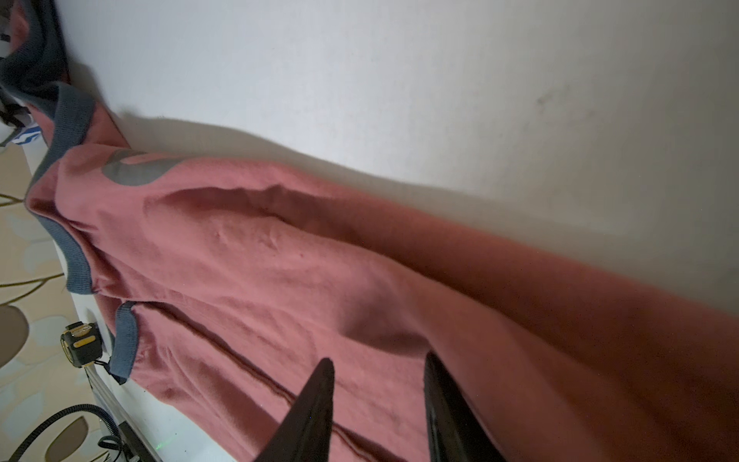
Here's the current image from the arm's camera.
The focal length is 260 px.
is pixel [387, 293] closer than 210 mm to the camera
(Y/N)
=> Y.
whether pixel [423, 205] is farther from the viewer than pixel [112, 181]
(Y/N)
=> N.
Pixel [402, 88] from pixel [387, 293], distance, in millimeters? Number only.
=> 61
Camera-to-pixel [349, 69] range, in millimeters? Number only.
=> 82
Need the farther of pixel [295, 247] and pixel [402, 88] from the camera.
=> pixel [295, 247]
Tell me the distance between the camera and pixel [634, 244]. [millimeters] Number only.
=> 60
Estimate the distance that separates pixel [423, 205] and pixel [295, 247]. [millimeters] Number only.
=> 53
